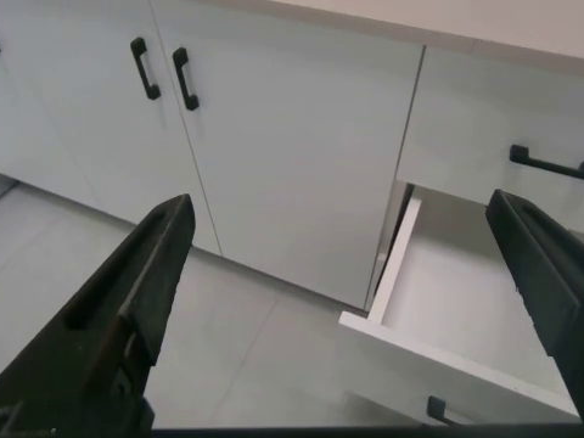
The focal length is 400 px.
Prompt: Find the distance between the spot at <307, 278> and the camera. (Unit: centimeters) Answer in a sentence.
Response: In camera coordinates, the spot at <307, 278> has a depth of 95 centimeters.

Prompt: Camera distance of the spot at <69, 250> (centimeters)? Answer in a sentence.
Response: In camera coordinates, the spot at <69, 250> has a depth of 118 centimeters.

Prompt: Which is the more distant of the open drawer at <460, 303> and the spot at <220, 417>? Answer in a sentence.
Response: Seen from the camera, of the open drawer at <460, 303> and the spot at <220, 417> the further one is the spot at <220, 417>.

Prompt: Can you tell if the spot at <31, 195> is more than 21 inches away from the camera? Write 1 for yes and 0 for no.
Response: 1

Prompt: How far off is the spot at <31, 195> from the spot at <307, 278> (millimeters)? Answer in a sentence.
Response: The spot at <307, 278> and the spot at <31, 195> sit about 952 millimeters from each other.

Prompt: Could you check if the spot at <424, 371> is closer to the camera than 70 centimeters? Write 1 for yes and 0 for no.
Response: 1

